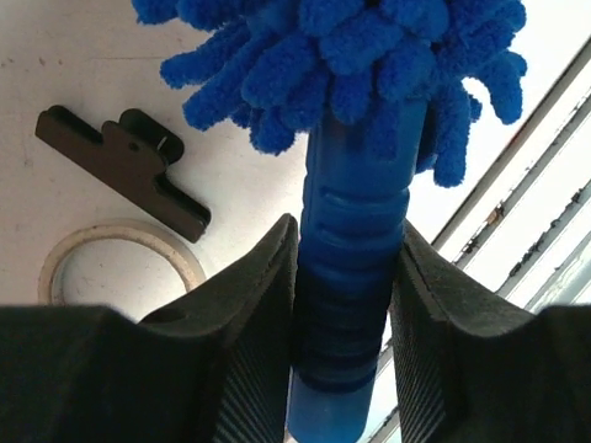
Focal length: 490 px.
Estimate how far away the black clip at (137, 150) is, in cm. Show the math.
Real size ≈ 4.2 cm
Edge pixels: (112, 188), (156, 123)
Apparent size = √((156 - 112)² + (188 - 123)²) = 78 px
Depth = focal length · real size / apparent size = 490 · 4.2 / 78 = 26.4 cm
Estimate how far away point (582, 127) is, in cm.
24.6
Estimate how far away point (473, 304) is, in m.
0.080
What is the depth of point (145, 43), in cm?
24.0
